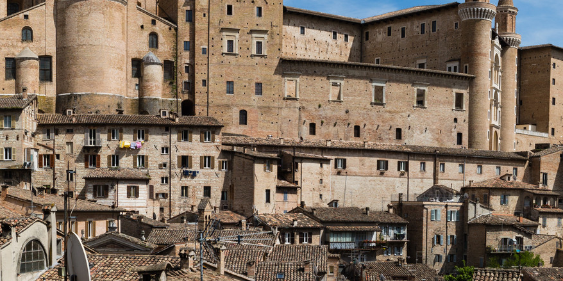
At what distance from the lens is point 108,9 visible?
239ft

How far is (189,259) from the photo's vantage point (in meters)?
24.2

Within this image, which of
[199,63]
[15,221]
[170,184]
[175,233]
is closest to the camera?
[15,221]

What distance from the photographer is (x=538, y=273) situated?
140ft

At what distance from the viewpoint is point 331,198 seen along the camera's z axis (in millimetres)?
71829

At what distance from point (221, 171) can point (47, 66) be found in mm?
18119

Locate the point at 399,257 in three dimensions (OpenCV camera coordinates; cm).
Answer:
(709, 717, 5735)

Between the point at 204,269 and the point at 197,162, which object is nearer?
the point at 204,269

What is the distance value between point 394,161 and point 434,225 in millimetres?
11167

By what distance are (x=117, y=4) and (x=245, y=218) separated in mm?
24782

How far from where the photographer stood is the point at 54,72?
7269 cm

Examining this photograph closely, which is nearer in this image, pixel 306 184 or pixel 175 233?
pixel 175 233

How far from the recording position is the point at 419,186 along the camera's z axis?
77.6 m

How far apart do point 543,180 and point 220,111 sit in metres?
28.9

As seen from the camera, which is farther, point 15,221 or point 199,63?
point 199,63

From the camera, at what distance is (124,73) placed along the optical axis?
2937 inches

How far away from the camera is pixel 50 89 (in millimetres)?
72453

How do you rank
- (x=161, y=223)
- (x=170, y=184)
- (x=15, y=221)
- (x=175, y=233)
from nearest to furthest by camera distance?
(x=15, y=221) < (x=175, y=233) < (x=161, y=223) < (x=170, y=184)

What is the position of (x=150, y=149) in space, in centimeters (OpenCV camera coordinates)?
(-934, 64, 6395)

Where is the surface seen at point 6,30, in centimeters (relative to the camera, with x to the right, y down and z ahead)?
(-2245, -903, 7189)

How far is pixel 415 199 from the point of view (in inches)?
2940

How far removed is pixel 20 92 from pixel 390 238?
102 feet

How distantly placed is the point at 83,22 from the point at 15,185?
2000 cm
